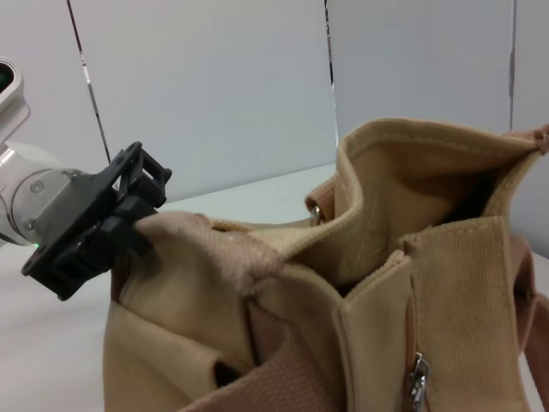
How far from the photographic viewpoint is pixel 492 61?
61.1cm

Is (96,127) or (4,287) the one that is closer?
(4,287)

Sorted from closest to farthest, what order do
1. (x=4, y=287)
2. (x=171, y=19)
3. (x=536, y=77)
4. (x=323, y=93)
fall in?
1. (x=536, y=77)
2. (x=4, y=287)
3. (x=171, y=19)
4. (x=323, y=93)

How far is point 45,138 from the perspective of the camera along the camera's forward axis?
2.627 feet

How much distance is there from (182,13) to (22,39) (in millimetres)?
234

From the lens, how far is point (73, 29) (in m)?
0.76

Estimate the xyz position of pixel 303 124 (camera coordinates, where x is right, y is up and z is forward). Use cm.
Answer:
(4.3, 15.4, 96.8)

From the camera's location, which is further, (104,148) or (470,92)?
(104,148)

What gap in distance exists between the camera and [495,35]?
1.954 feet

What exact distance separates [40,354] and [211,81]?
0.51 m

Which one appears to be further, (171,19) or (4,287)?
(171,19)

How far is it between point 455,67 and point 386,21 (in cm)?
15.3

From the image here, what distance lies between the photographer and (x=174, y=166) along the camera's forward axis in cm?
89.7

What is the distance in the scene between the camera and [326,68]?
0.95 metres

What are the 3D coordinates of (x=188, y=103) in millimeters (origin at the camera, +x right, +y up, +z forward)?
(-154, 173, 869)

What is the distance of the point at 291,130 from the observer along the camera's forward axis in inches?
37.85

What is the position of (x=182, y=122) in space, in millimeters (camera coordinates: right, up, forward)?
(-165, 143, 876)

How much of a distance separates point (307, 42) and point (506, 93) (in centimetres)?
40.6

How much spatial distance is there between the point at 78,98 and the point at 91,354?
43.5cm

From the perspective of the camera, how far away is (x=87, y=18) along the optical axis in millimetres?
768

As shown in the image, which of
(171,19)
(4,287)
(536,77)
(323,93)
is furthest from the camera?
(323,93)

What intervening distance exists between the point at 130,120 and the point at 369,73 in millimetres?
393

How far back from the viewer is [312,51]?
3.031ft
